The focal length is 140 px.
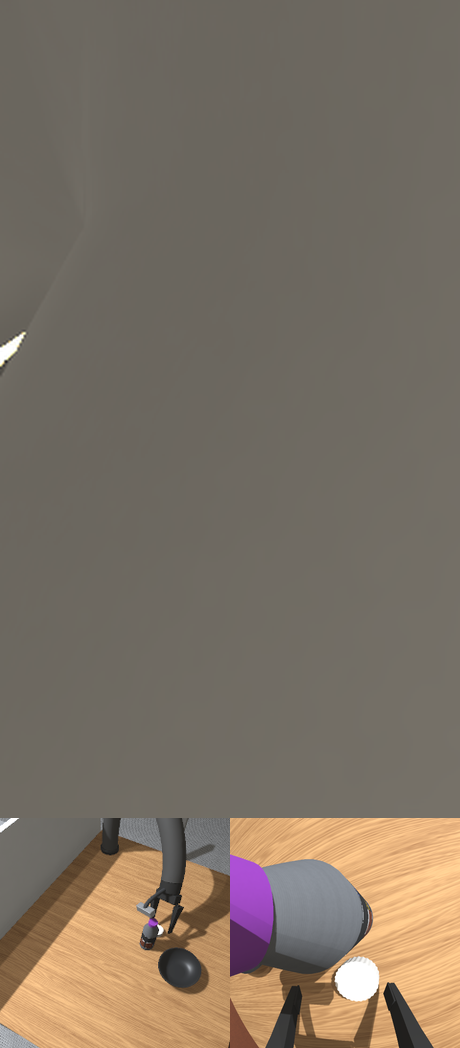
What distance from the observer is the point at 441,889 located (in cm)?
12.8

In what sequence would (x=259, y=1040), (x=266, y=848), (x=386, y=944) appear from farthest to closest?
1. (x=259, y=1040)
2. (x=266, y=848)
3. (x=386, y=944)

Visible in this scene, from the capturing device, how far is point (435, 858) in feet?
0.409

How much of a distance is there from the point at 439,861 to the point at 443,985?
5.67 inches

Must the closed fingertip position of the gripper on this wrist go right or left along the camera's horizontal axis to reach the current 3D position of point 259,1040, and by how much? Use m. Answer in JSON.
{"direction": "left", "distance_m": 0.216}

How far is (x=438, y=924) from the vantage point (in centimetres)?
13.3

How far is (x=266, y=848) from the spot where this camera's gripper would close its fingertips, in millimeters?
243

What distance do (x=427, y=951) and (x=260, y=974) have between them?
0.825ft

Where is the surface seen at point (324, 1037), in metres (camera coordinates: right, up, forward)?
(-0.031, -0.170, 0.184)

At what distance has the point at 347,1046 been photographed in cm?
17.5

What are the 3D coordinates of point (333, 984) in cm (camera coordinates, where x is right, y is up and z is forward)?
(-1.4, -6.4, 17.0)

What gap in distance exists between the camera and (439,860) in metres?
0.124

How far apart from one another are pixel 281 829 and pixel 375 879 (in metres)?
0.177

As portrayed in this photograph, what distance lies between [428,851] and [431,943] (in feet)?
0.346

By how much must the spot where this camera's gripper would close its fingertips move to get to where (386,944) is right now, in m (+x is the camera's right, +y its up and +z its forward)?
(0.046, 0.043, 0.023)

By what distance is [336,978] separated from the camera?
0.147 m

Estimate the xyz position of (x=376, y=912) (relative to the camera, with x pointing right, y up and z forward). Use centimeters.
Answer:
(3.4, 2.2, 14.9)

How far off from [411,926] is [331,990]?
0.405ft

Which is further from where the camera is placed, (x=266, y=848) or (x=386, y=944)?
(x=266, y=848)

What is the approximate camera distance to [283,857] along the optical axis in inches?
6.84

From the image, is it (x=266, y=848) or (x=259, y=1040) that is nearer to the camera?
(x=266, y=848)

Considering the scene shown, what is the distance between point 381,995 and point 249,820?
41.2 cm

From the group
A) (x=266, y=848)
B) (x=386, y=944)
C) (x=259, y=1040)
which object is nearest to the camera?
(x=386, y=944)

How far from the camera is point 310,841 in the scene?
0.161 m

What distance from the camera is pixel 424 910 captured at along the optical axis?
0.445 ft
